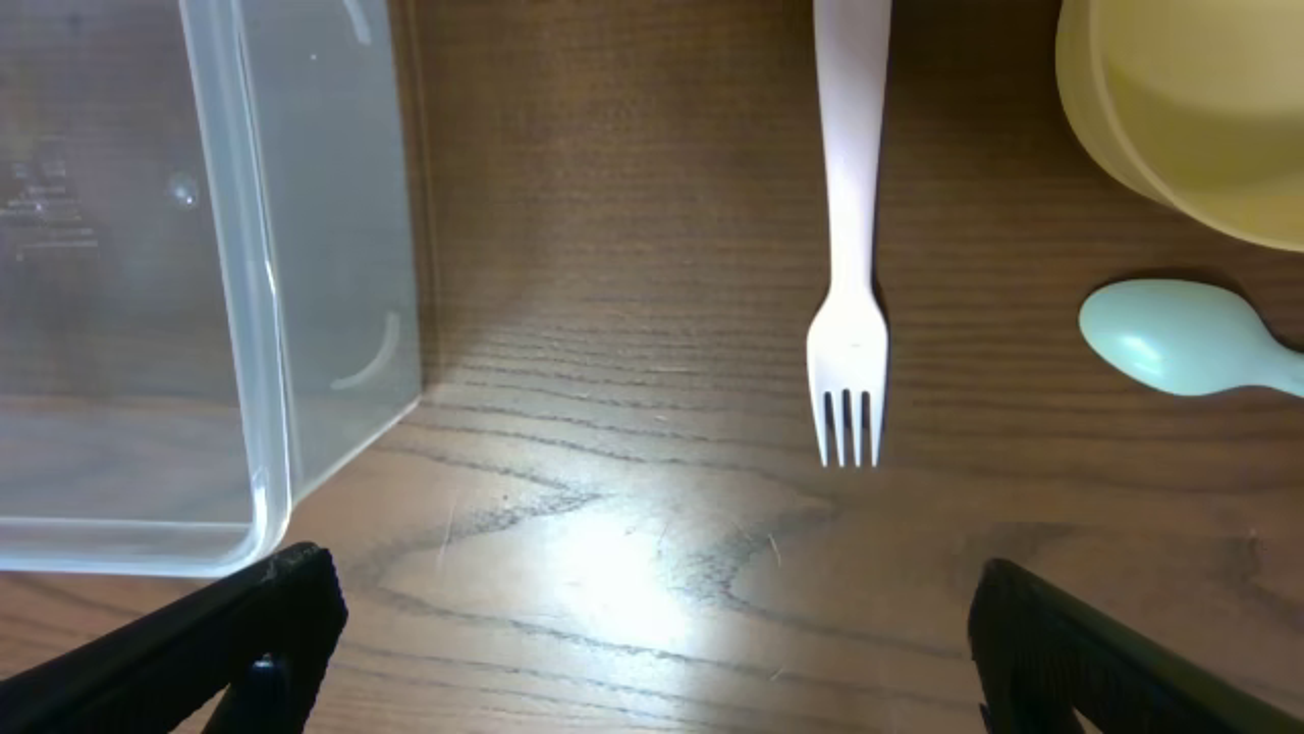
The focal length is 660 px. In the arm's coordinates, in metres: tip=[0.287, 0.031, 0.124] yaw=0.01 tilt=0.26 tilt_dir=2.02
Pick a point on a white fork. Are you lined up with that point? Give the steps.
White fork: pixel (848, 327)
Where the gripper would land: (692, 389)
Offset right in the picture ≈ 0.050 m
Offset up in the picture ≈ 0.023 m
Picture right, in the arm's axes = (cos(yaw), sin(yaw)) = (cos(0.01), sin(0.01)) = (1.000, 0.010)
Picture up, in the arm's axes = (-sin(yaw), cos(yaw)) = (-0.010, 1.000)
Move = offset right × picture right + offset up × picture up = 0.050 × (1.000, 0.010) + 0.023 × (-0.010, 1.000) = (0.050, 0.024) m
Goal = tip + move = (0.287, 0.031) + (0.050, 0.024) = (0.337, 0.055) m
Length of the move = √(0.050² + 0.024²) = 0.055 m
Lined up (within 0.02 m)? 0.055 ≥ 0.02, so no
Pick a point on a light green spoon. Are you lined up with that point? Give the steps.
Light green spoon: pixel (1174, 329)
Where the gripper would land: (692, 389)
Offset right in the picture ≈ 0.145 m
Offset up in the picture ≈ 0.026 m
Picture right, in the arm's axes = (cos(yaw), sin(yaw)) = (cos(0.01), sin(0.01)) = (1.000, 0.010)
Picture up, in the arm's axes = (-sin(yaw), cos(yaw)) = (-0.010, 1.000)
Move = offset right × picture right + offset up × picture up = 0.145 × (1.000, 0.010) + 0.026 × (-0.010, 1.000) = (0.145, 0.027) m
Goal = tip + move = (0.287, 0.031) + (0.145, 0.027) = (0.432, 0.058) m
Length of the move = √(0.145² + 0.027²) = 0.147 m
Lined up (within 0.02 m)? 0.147 ≥ 0.02, so no
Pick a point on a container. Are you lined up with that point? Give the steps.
Container: pixel (210, 370)
Where the gripper would land: (692, 389)
Offset right in the picture ≈ -0.185 m
Offset up in the picture ≈ 0.001 m
Picture right, in the arm's axes = (cos(yaw), sin(yaw)) = (cos(0.01), sin(0.01)) = (1.000, 0.010)
Picture up, in the arm's axes = (-sin(yaw), cos(yaw)) = (-0.010, 1.000)
Move = offset right × picture right + offset up × picture up = -0.185 × (1.000, 0.010) + 0.001 × (-0.010, 1.000) = (-0.185, -0.001) m
Goal = tip + move = (0.287, 0.031) + (-0.185, -0.001) = (0.102, 0.030) m
Length of the move = √((-0.185)² + (-0.001)²) = 0.185 m
Lined up (within 0.02 m)? 0.185 ≥ 0.02, so no
